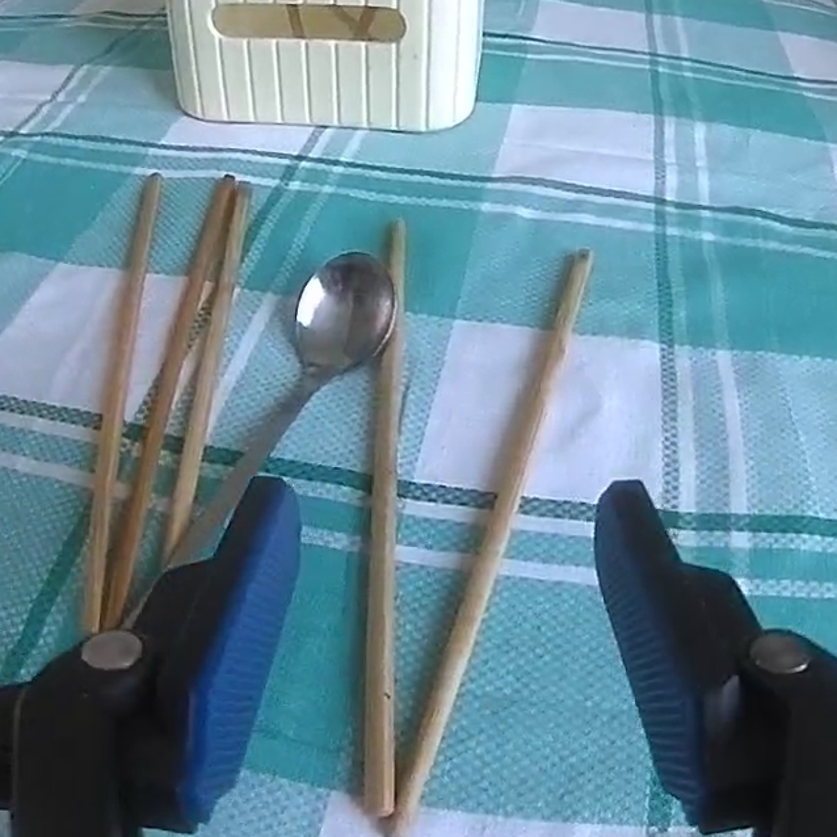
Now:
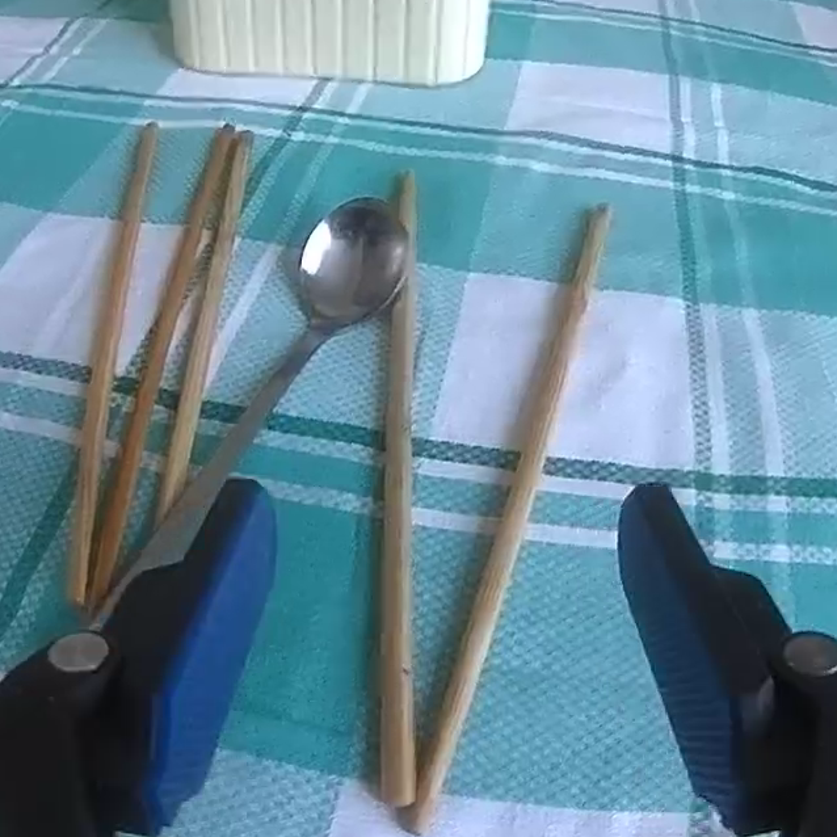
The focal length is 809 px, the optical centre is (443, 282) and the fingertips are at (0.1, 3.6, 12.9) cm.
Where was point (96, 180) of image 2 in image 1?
[103, 230]
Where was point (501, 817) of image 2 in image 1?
[473, 828]
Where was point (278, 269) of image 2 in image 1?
[275, 318]
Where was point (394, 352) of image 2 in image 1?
[382, 398]
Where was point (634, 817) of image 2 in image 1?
[594, 829]
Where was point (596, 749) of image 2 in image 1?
[561, 767]
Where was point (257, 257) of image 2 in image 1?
[255, 307]
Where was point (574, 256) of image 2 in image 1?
[555, 301]
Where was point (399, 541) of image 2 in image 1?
[384, 576]
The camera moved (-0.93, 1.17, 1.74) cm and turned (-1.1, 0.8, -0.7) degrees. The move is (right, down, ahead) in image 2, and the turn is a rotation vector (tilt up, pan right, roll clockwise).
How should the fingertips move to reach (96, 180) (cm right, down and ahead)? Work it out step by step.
Match in image 1: (103, 230)
Lens distortion: too large to triangulate
Depth ≈ 31.5 cm
Right of the camera ≈ -14.6 cm
Down from the camera ≈ -4.3 cm
From the fingertips = (right, down, depth) − fingertips = (-14.6, -4.3, 31.5) − (0.1, 3.6, 12.9) = (-14.7, -7.9, 18.6) cm
Between the fingers? no
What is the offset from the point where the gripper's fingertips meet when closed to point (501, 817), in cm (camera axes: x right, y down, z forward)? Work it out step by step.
Match in image 1: (473, 828)
Lens distortion: too large to triangulate
Depth ≈ 14.5 cm
Right of the camera ≈ 1.2 cm
Down from the camera ≈ 11.5 cm
From the fingertips = (right, down, depth) − fingertips = (1.2, 11.5, 14.5) − (0.1, 3.6, 12.9) = (1.1, 7.9, 1.6) cm
Between the fingers? no
